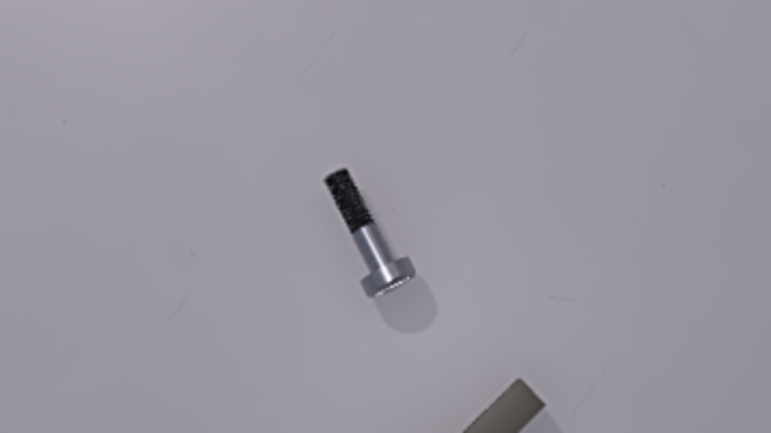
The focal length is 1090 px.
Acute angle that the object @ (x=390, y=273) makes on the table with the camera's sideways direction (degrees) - 63°
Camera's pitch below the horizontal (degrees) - 80°
